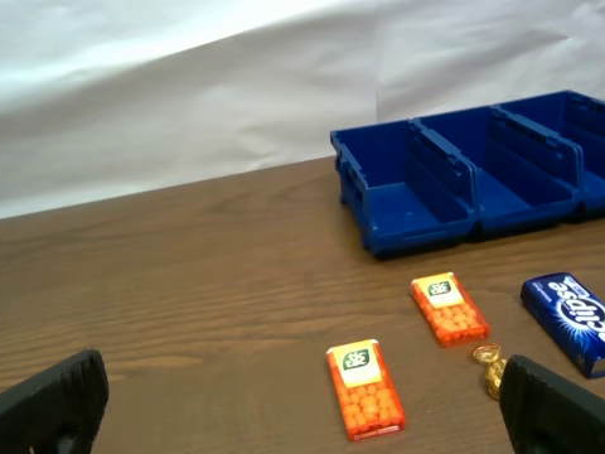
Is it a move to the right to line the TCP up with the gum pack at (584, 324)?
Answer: Yes
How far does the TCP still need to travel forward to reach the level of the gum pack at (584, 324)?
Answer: 0.150 m from the fingertips.
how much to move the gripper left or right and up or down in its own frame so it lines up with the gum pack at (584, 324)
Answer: It's 0.180 m right and 0.100 m down.
